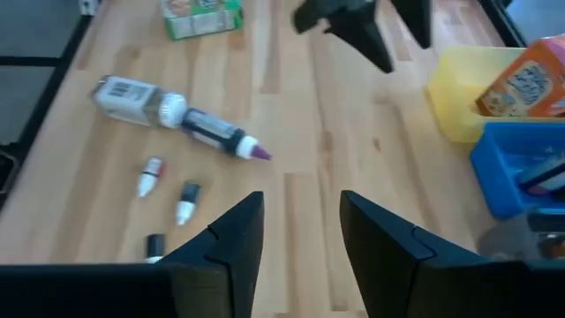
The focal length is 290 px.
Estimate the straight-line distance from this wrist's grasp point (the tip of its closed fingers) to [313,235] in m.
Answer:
0.229

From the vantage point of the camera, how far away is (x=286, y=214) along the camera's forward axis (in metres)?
0.336

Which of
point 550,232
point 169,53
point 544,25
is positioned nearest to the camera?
point 550,232

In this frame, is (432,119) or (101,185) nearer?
(101,185)

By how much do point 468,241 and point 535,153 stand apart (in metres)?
0.172

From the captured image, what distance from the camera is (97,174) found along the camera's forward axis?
347 millimetres

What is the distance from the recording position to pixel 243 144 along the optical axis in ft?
1.136

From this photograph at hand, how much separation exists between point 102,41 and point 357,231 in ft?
1.731

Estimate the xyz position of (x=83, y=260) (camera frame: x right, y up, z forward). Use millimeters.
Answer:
(-207, -108, 299)

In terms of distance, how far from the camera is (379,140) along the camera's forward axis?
395 millimetres

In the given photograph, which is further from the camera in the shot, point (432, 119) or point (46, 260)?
point (432, 119)

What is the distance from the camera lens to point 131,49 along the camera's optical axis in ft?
1.489

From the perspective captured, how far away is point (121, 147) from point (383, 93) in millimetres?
378

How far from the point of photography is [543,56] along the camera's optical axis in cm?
32.7

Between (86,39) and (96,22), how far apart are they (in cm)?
4.3

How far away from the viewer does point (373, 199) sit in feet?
1.153

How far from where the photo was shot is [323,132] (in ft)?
1.299

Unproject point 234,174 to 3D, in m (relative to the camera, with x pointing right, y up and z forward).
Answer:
(-0.058, -0.021, 0.358)

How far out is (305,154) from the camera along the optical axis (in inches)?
14.87

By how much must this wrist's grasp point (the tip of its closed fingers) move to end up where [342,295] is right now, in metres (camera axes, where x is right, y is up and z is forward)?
(0.054, -0.124, 0.187)

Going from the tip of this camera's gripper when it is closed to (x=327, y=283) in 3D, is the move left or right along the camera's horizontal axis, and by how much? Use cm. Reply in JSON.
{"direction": "right", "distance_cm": 3.8}

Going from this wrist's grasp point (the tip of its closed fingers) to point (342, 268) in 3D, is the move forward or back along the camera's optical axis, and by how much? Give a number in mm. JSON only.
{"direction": "forward", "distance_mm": 201}

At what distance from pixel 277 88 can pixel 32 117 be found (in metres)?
0.336

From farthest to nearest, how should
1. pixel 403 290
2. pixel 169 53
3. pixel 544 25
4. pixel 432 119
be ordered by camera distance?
1. pixel 544 25
2. pixel 169 53
3. pixel 432 119
4. pixel 403 290

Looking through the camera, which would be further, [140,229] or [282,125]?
[282,125]

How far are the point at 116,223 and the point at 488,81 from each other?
0.570m

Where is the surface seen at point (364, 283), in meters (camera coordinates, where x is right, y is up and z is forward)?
(0.025, -0.038, 0.086)
